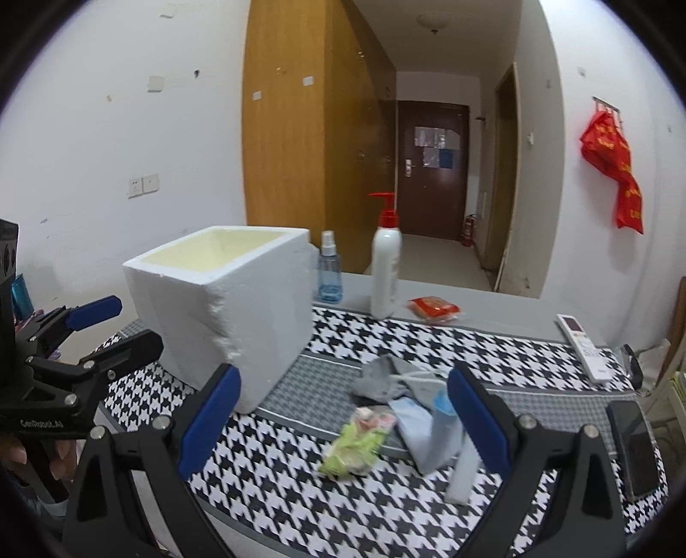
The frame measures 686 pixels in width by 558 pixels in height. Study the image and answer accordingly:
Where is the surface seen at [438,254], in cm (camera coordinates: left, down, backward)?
(-116.2, -45.7, -305.7)

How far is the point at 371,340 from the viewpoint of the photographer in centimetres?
38.4

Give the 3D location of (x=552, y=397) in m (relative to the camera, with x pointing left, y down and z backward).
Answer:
(-0.276, 0.139, -0.244)

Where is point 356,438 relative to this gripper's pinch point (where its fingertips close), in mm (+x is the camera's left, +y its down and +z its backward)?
(-11, 95, -82)

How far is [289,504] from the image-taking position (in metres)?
0.17

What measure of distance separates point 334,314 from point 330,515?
324 mm

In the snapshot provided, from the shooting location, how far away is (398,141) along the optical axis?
331.7 cm

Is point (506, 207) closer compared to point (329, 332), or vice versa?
point (329, 332)

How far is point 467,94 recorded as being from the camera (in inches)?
103.51

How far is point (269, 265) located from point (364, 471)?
0.687ft

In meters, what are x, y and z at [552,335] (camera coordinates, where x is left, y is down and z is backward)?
(-0.377, 0.079, -0.360)

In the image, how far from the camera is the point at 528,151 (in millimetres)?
1259

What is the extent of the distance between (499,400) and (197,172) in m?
1.57

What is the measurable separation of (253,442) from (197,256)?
26.4cm

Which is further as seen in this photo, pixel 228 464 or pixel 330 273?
pixel 330 273

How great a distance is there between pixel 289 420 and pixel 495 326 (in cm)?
36.3

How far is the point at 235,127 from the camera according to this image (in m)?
1.34

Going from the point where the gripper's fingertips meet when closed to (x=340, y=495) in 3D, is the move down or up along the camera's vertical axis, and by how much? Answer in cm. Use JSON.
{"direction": "down", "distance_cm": 13.9}

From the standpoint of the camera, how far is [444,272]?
2.55 metres

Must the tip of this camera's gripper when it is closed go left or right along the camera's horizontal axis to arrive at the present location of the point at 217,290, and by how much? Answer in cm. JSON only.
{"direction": "left", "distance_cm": 9.9}

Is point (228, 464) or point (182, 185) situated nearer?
point (228, 464)

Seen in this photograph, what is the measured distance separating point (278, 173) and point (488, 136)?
2.59m

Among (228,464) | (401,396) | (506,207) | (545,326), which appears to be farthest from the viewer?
(506,207)

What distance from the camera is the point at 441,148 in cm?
315.0

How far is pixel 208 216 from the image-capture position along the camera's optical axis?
1.34 meters

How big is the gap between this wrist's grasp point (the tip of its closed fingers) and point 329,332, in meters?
0.28

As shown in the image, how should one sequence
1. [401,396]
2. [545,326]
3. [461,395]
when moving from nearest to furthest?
[461,395]
[401,396]
[545,326]
